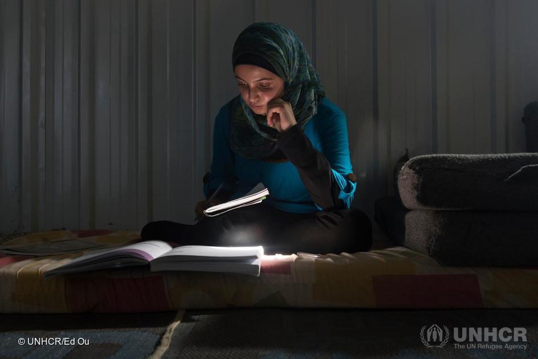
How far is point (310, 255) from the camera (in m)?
1.026
